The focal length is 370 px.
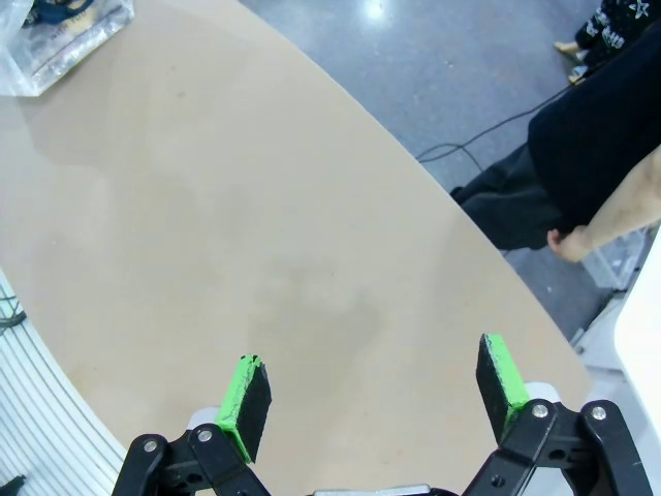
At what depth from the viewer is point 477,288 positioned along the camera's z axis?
52.0cm

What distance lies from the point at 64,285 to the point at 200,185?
0.827 ft

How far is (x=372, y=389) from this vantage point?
480 millimetres

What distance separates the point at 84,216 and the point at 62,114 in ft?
0.646

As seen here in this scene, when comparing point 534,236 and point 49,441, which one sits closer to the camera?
point 49,441

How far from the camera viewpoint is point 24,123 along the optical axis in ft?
1.505

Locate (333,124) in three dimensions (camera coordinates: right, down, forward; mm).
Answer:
(3, -193, 525)

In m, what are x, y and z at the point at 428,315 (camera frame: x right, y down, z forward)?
(0.135, 0.083, 0.504)

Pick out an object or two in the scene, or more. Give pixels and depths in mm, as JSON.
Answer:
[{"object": "bag", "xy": [62, 35], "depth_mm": 442}]

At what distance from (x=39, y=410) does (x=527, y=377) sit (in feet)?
2.936

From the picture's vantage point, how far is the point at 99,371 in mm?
432

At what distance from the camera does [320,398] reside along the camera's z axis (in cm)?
46.9

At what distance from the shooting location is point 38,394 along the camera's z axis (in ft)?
1.755

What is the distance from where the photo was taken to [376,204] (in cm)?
51.7

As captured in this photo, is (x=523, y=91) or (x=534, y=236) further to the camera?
(x=523, y=91)

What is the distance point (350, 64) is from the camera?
5.144 feet

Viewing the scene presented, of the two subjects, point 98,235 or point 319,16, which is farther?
point 319,16

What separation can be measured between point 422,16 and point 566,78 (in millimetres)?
959
